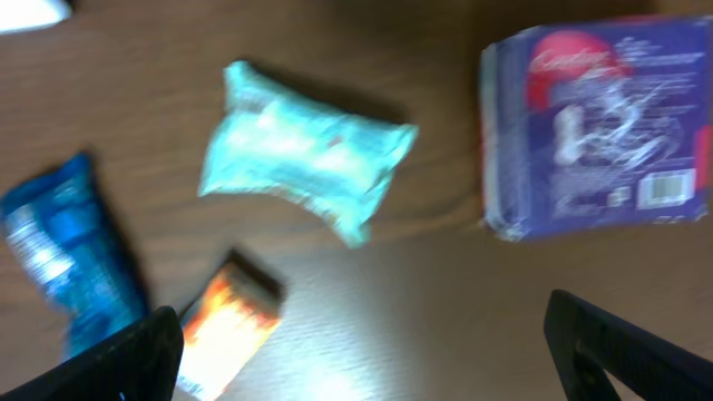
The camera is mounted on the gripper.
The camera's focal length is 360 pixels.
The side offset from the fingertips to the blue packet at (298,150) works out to 3.5cm to the left.
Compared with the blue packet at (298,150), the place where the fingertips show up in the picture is lower.
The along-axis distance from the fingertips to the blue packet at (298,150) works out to 14.1cm.
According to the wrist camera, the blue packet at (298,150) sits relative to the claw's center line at 0.6cm up.
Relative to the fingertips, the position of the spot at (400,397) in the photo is lower.
